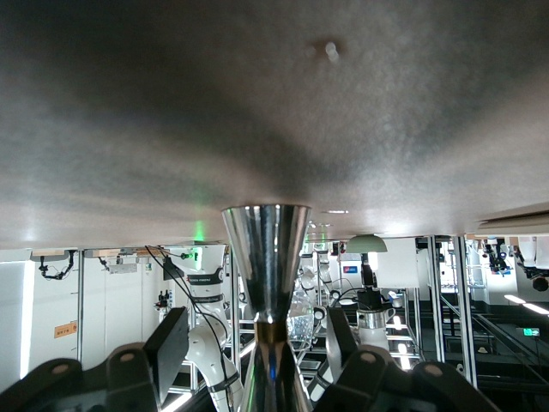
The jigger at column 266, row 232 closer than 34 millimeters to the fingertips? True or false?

false

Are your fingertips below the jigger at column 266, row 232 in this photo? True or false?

true

